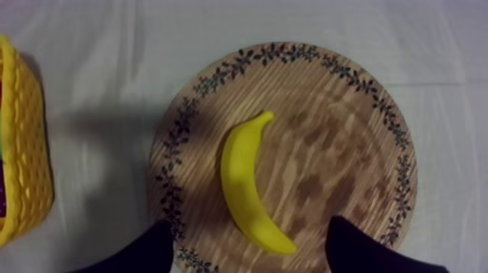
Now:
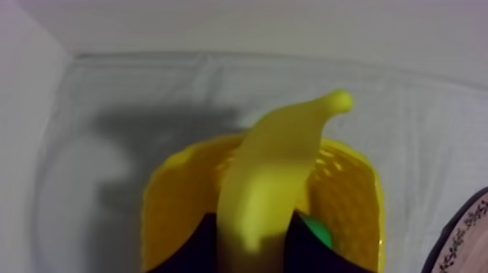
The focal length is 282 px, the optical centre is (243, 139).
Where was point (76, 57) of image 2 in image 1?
out of view
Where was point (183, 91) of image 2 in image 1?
out of view
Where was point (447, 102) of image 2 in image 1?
out of view
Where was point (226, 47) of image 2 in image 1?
out of view
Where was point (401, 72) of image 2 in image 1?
out of view
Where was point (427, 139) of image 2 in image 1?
[148, 35]
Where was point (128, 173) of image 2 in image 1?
out of view
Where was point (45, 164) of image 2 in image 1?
out of view
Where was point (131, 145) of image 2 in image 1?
out of view
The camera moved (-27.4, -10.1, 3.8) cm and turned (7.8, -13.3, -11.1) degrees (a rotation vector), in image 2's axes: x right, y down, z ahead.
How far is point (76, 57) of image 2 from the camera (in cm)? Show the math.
In image 1: out of view, so can't triangulate
Depth by eye ~ 39.7 cm
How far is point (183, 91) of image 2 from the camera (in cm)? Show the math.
In image 1: out of view, so can't triangulate
Depth by eye ~ 36.6 cm
